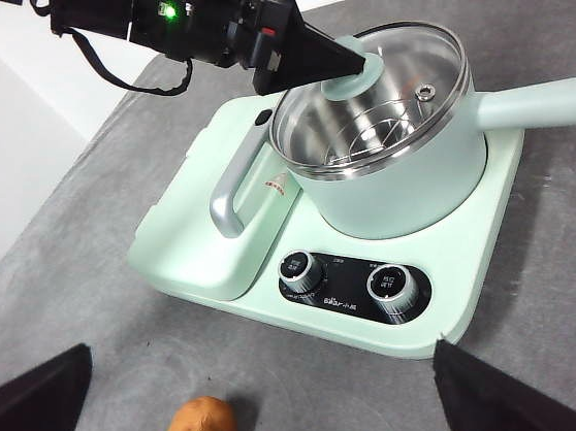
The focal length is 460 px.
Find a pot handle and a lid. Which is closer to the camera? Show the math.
Pot handle: pixel (553, 103), depth ≈ 30.3 cm
Lid: pixel (330, 139), depth ≈ 38.9 cm
Compare the depths: 30.3 < 38.9
Answer: pot handle
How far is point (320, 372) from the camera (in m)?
0.411
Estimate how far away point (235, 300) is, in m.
0.436
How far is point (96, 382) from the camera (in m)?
0.552
